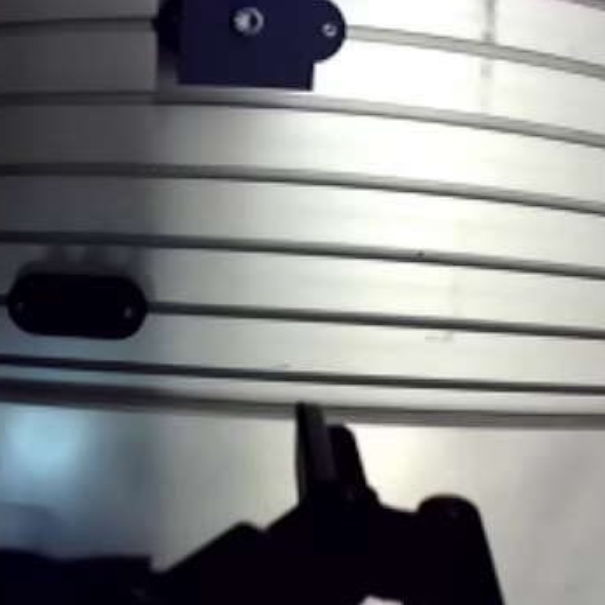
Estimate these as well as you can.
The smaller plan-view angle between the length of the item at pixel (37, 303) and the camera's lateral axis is 6 deg.
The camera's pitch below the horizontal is 69 deg.
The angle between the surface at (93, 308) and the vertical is 75 deg.
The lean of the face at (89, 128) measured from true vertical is 90 deg.
